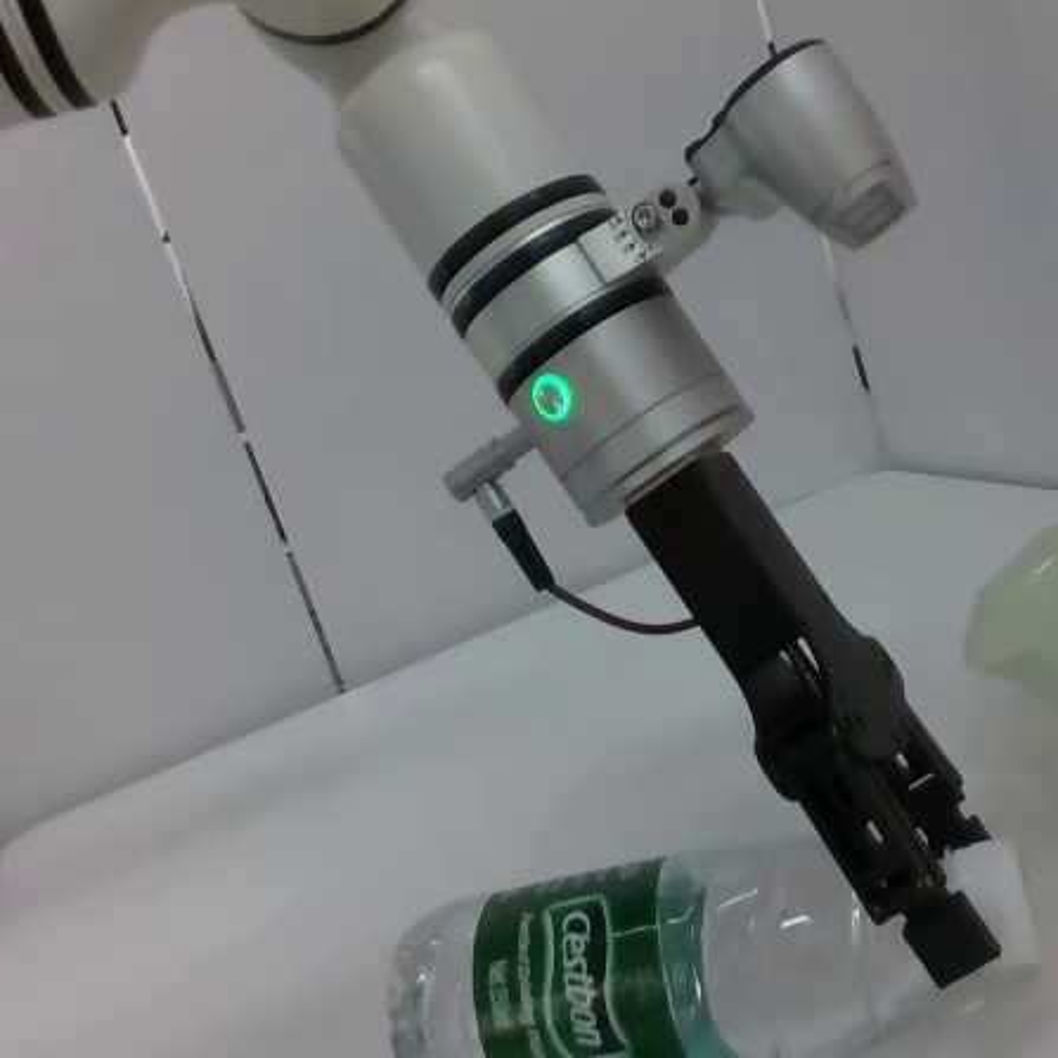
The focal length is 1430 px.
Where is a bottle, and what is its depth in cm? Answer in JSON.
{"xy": [742, 952], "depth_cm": 37.4}
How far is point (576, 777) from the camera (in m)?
0.65
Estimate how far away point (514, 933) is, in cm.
39.1
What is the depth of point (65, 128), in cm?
78.6
